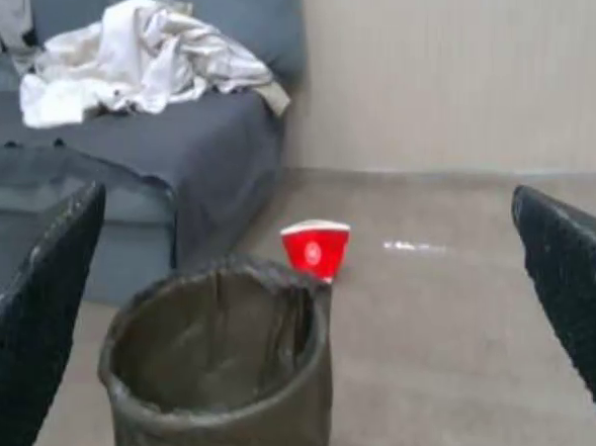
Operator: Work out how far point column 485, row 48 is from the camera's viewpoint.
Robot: approx. 1.48 m
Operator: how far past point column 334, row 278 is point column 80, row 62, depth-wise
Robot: approx. 0.19 m
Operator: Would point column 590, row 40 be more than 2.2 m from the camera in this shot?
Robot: no
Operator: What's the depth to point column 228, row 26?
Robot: approx. 1.44 m
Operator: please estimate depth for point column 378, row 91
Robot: approx. 1.57 m
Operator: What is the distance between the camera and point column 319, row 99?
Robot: approx. 1.62 m
